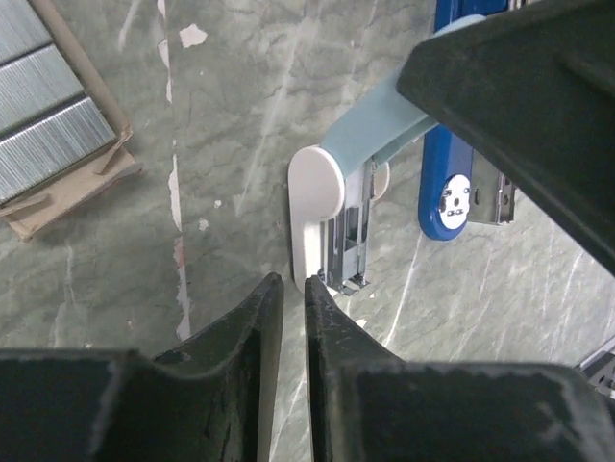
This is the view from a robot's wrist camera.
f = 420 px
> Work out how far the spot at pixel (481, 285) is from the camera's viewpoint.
10 in
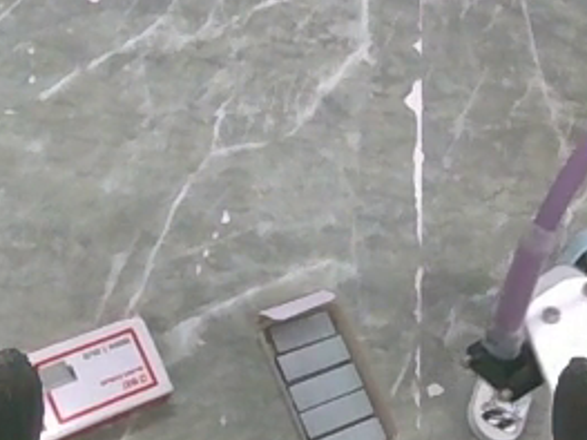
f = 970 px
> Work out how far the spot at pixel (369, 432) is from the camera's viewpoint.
17 in
